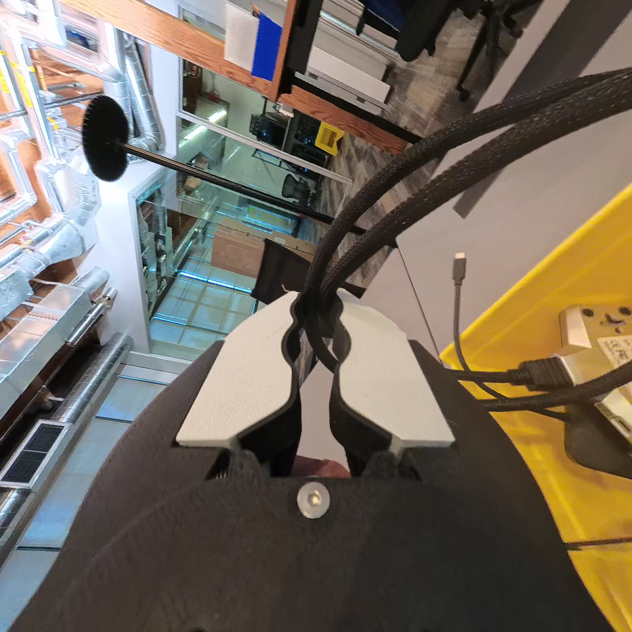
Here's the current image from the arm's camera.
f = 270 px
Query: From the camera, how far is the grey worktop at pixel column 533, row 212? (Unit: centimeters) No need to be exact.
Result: Looks like 32 centimeters.
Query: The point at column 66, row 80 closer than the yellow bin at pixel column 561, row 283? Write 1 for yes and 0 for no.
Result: 0
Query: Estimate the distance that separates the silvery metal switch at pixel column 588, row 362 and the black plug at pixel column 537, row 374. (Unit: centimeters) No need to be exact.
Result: ~3 centimeters
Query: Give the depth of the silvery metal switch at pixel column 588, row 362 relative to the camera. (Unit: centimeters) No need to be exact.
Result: Roughly 17 centimeters from the viewpoint.
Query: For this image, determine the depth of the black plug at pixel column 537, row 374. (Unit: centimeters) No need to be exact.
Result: 18 centimeters from the camera.
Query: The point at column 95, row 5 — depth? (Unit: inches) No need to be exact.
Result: It's 71 inches away.
